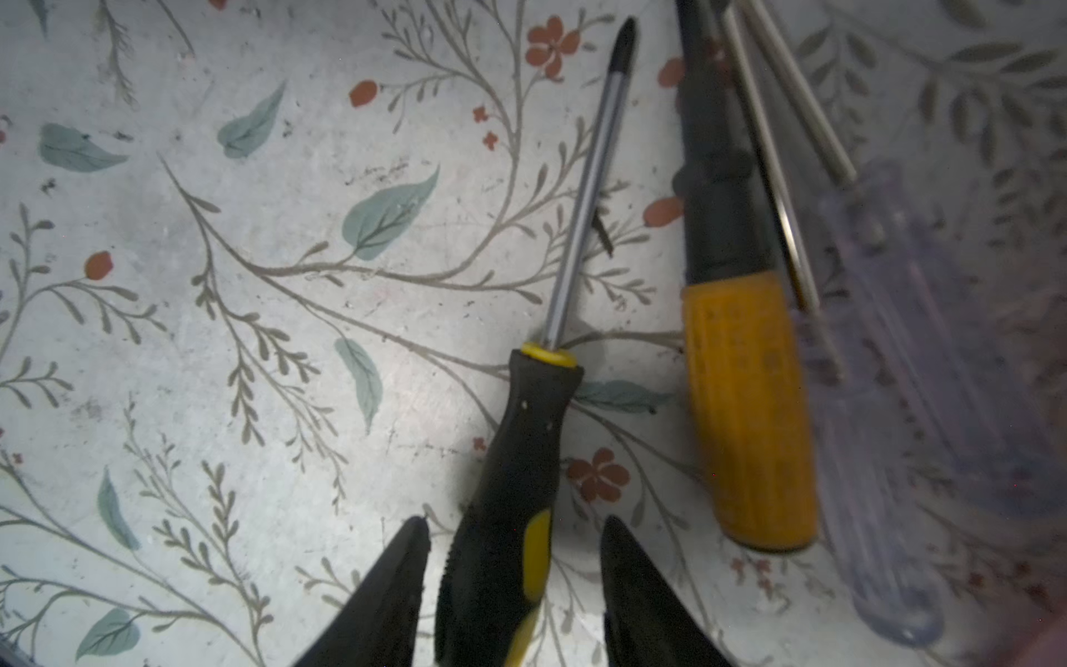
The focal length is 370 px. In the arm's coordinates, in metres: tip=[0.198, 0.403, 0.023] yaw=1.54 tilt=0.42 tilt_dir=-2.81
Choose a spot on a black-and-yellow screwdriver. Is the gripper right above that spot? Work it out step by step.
Black-and-yellow screwdriver: pixel (523, 427)
Going straight down, the gripper lands at: (510, 538)
Gap right in the picture ≈ 0.004 m
Gap up in the picture ≈ 0.028 m
Picture right, in the arm's axes = (cos(yaw), sin(yaw)) = (cos(1.54), sin(1.54)) = (0.031, 1.000)
Picture up, in the arm's axes = (-sin(yaw), cos(yaw)) = (-1.000, 0.031)
Move = gap right * picture right + gap up * picture up = 0.004 * (0.031, 1.000) + 0.028 * (-1.000, 0.031) = (-0.028, 0.005) m
Goal = tip + move = (0.198, 0.403) + (-0.028, 0.005) = (0.170, 0.408) m
Distance to move = sqrt((-0.028)^2 + 0.005^2) = 0.028 m
Lined up (within 0.02 m)? 0.028 >= 0.02, so no
